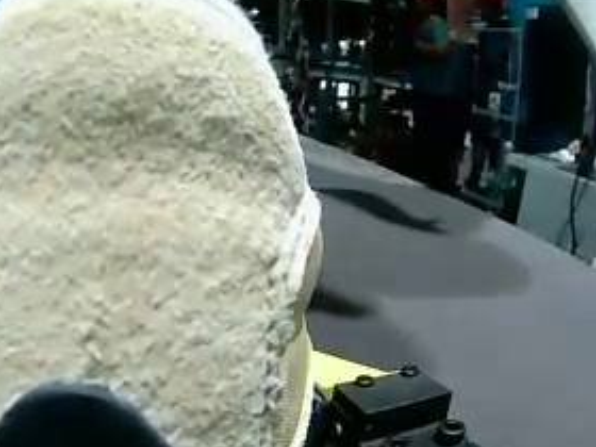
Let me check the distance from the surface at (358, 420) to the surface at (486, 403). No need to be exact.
About 0.12 meters apart.
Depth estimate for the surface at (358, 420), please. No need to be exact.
Its depth is about 0.08 meters.
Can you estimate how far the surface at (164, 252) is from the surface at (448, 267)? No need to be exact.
About 0.28 meters apart.
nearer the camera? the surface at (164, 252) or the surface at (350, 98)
The surface at (164, 252) is closest.
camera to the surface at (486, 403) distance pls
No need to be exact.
Approximately 0.17 meters.
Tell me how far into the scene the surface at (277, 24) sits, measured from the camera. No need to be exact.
Around 2.47 meters.
